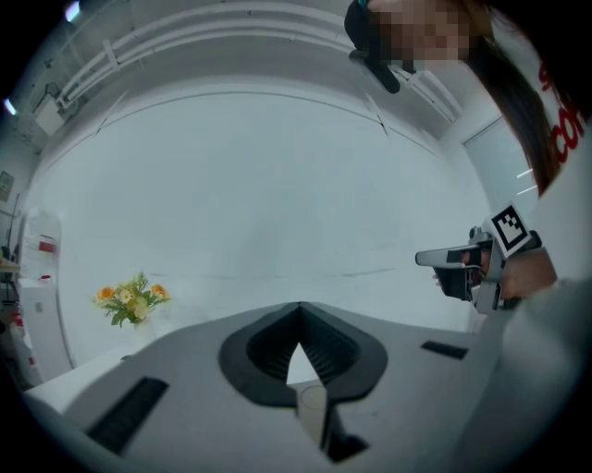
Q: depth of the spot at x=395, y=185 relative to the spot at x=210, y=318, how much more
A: About 30.1 cm further away.
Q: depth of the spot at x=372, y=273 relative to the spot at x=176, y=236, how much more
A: About 13.5 cm further away.
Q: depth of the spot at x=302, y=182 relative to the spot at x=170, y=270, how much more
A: About 16.9 cm further away.
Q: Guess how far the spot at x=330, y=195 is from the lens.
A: About 55.0 cm.
